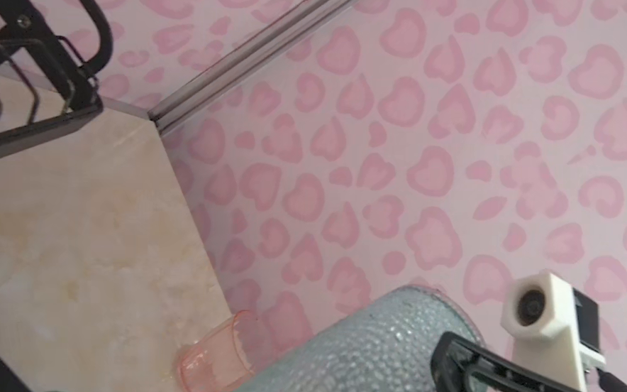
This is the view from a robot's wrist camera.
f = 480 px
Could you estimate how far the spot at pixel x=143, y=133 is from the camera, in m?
Roughly 0.766 m
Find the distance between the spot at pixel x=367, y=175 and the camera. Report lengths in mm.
Roughly 727 mm
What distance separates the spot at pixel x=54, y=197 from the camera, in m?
Roughly 0.569 m
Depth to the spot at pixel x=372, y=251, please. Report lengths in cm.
Roughly 72.0 cm
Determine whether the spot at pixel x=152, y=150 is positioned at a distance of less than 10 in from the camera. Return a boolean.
False
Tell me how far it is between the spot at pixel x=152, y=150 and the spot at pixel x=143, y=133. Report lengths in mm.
Roughly 27 mm
